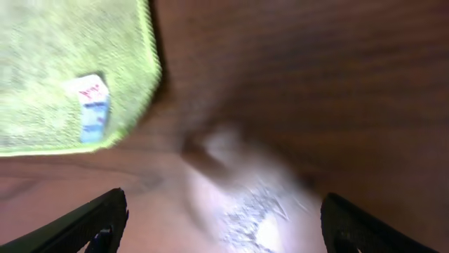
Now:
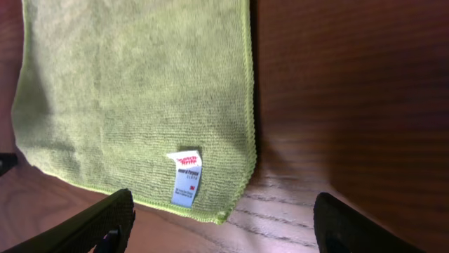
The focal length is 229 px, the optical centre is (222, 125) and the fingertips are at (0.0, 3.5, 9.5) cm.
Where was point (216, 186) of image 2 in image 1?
[123, 109]
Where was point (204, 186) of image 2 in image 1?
[112, 114]
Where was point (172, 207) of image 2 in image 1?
[82, 146]
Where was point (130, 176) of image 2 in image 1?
[32, 128]
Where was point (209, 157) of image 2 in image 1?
[113, 82]
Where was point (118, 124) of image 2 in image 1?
[5, 70]
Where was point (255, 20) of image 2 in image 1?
out of view
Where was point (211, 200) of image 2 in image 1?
[117, 124]
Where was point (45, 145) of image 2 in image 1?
out of view
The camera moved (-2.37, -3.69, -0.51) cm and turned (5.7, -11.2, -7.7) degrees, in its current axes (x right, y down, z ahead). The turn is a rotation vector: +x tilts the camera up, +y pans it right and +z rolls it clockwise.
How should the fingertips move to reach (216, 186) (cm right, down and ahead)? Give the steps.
In image 1: (123, 109)
Lens distortion: small
Without the rotation = (123, 109) rotated by (-5.7, 11.2, 7.7) degrees = (174, 123)
Disparity in y = 123 - 186 = -63 px
Pixels from centre = 123 - 125 = -2 px
Depth = (focal length × move down - pixels from centre × move ahead) / disparity = (229 × (-3.69) - (-2) × (-0.51)) / (-63) = (-845.01 - 1.02) / (-63) = -846.03 / (-63) = 13.4 cm
Right of the camera = (x - centre x) × depth / focal length = (216 - 222) × 13.4 / 229 = -0.4 cm
Down from the camera = (y - centre y) × depth / focal length = (186 - 125) × 13.4 / 229 = 3.6 cm
From the fingertips = (right, down, depth) - fingertips = (-0.4, 3.6, 13.4) - (0.0, 3.5, 9.5) = (-0.4, 0.1, 3.9) cm
Between the fingers? no
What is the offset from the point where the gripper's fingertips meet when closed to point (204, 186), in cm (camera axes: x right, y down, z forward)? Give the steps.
In image 1: (112, 114)
Lens distortion: small
Without the rotation = (112, 114) rotated by (-5.7, 11.2, 7.7) degrees = (164, 126)
Disparity in y = 126 - 186 = -60 px
Pixels from centre = 126 - 125 = 1 px
Depth = (focal length × move down - pixels from centre × move ahead) / disparity = (229 × (-3.69) - 1 × (-0.51)) / (-60) = (-845.01 - (-0.51)) / (-60) = -844.5 / (-60) = 14.1 cm
Right of the camera = (x - centre x) × depth / focal length = (204 - 222) × 14.1 / 229 = -1.1 cm
Down from the camera = (y - centre y) × depth / focal length = (186 - 125) × 14.1 / 229 = 3.8 cm
From the fingertips = (right, down, depth) - fingertips = (-1.1, 3.8, 14.1) - (0.0, 3.5, 9.5) = (-1.1, 0.3, 4.6) cm
Between the fingers? no
